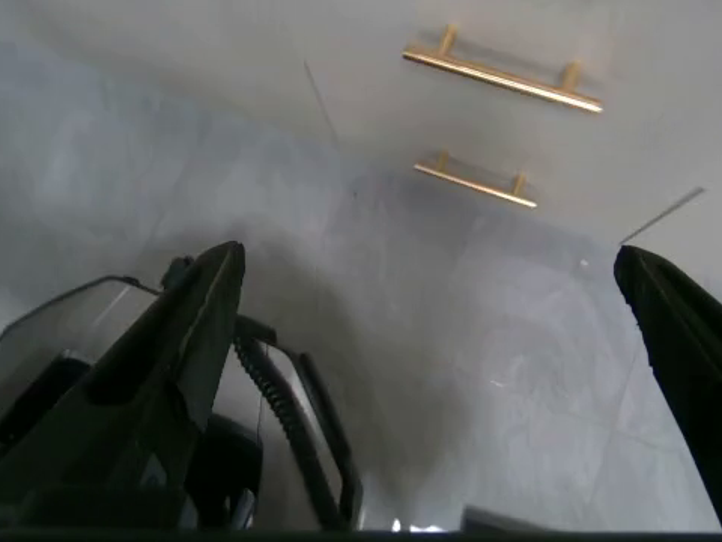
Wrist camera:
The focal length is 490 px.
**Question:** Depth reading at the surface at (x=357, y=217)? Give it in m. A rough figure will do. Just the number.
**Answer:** 0.79

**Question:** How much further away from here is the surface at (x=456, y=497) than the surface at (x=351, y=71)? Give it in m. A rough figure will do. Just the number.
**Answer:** 0.24

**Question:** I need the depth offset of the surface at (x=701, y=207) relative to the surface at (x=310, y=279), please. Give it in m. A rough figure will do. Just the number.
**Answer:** -0.36

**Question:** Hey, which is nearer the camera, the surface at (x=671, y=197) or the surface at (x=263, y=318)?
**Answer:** surface at (x=671, y=197)

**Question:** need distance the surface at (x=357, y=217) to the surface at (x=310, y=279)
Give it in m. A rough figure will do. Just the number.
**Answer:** 0.12

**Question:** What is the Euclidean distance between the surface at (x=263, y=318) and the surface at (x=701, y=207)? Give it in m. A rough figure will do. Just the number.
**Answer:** 0.59

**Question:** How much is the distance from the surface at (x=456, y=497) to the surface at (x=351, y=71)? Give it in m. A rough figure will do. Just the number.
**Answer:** 0.58

